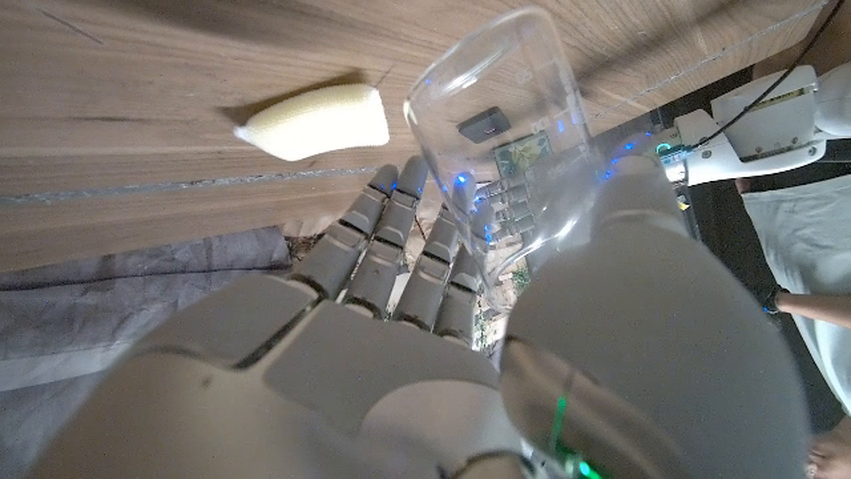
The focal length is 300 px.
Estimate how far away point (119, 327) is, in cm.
42.0
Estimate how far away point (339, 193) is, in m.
0.500
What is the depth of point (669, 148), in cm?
31.6
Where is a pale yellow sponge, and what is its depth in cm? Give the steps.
Location: (317, 120)
Edge pixels: (238, 137), (383, 110)
Span in pixels = √((383 - 238)² + (137 - 110)²) = 147 px
Real span ≈ 10.4 cm
Depth = focal length × real span / span in pixels = 300 × 10.4 / 147 = 21.2 cm
